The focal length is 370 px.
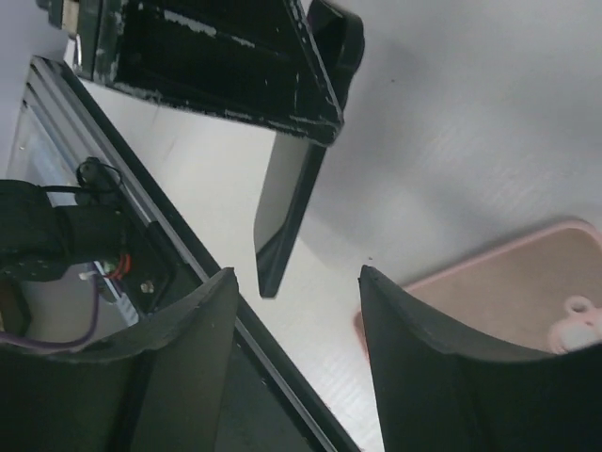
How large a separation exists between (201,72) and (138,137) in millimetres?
325

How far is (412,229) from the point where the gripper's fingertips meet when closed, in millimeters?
114

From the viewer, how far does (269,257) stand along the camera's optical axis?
0.19 meters

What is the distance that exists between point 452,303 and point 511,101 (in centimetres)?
12.0

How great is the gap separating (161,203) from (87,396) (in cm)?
35.7

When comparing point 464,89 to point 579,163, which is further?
point 464,89

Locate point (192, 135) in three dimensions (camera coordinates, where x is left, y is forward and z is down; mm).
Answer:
(104, 346, -91)

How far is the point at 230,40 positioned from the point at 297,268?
0.661 feet

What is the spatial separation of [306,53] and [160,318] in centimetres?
9.2

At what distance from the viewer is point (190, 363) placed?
3.34 inches

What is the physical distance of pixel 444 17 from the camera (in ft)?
0.70

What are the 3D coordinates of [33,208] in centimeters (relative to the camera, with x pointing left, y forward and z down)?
(23.9, 32.3, -2.0)

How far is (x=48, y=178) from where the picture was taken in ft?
1.72

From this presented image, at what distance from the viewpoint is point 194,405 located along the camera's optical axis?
88mm

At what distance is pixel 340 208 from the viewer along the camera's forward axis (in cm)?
26.4

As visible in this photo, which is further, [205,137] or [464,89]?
[205,137]

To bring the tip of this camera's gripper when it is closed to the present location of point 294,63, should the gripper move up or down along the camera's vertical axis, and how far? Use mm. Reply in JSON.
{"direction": "up", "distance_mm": 72}

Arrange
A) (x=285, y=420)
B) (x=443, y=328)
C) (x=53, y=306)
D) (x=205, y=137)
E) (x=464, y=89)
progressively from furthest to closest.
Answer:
(x=53, y=306) > (x=205, y=137) > (x=285, y=420) > (x=464, y=89) > (x=443, y=328)

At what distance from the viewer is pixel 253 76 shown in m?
0.12

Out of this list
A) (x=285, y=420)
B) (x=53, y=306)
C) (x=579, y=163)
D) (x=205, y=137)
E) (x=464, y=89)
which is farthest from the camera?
(x=53, y=306)

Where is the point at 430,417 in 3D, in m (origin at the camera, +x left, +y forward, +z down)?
(-0.024, 0.069, 0.035)

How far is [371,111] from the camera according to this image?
245mm

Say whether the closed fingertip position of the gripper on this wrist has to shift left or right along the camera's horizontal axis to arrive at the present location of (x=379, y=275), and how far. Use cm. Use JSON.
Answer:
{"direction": "right", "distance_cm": 2.9}

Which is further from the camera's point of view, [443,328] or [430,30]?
[430,30]

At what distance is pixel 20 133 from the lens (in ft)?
1.86

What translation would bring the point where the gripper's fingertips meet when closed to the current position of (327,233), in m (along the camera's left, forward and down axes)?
(-0.020, 0.122, -0.016)

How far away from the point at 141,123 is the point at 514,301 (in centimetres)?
37.8
